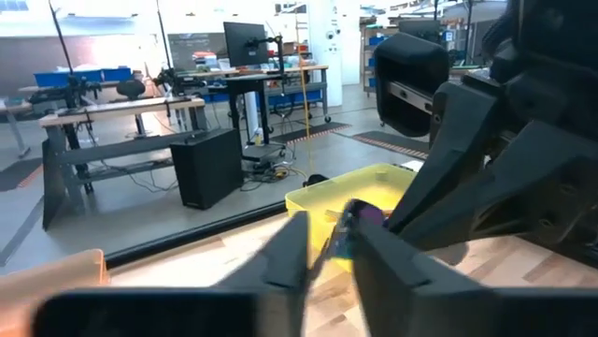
the spot at (184, 133) depth: 2.76 metres
depth of the spot at (248, 31): 3.13 metres
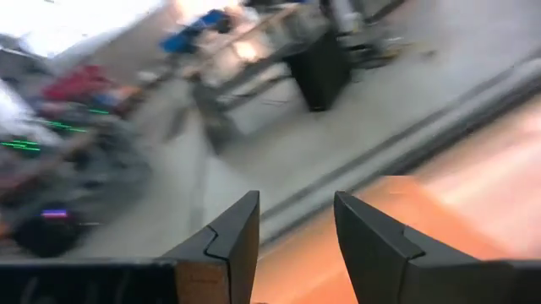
the spot at (376, 20) depth: 3.26 metres
depth of the spot at (86, 47): 3.45 metres
